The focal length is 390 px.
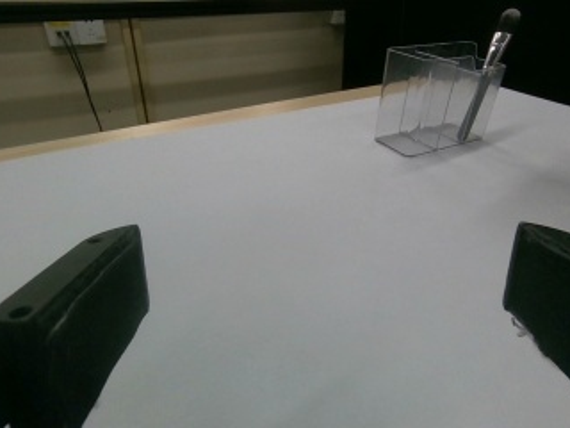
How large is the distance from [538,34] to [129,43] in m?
1.239

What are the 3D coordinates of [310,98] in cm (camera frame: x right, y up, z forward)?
(4.3, 19.3, 65.1)

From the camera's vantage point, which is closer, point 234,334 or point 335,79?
point 234,334

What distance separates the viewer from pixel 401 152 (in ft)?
1.367

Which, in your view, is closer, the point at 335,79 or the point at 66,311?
the point at 66,311

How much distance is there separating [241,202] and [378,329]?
0.161 m

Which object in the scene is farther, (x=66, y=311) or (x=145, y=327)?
(x=145, y=327)

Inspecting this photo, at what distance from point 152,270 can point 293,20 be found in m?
1.651

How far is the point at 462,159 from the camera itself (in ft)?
1.351

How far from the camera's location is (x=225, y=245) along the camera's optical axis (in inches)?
11.07

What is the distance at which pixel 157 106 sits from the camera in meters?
1.526

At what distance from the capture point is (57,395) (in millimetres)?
59

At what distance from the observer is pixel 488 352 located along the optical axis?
209mm

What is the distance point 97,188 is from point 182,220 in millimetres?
98

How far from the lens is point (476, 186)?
14.30 inches

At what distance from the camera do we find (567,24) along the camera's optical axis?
31.63 inches

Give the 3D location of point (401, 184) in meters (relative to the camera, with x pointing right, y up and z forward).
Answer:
(0.110, 0.028, 0.364)

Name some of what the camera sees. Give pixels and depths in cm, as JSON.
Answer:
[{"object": "organizer", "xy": [430, 98], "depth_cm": 38.0}]
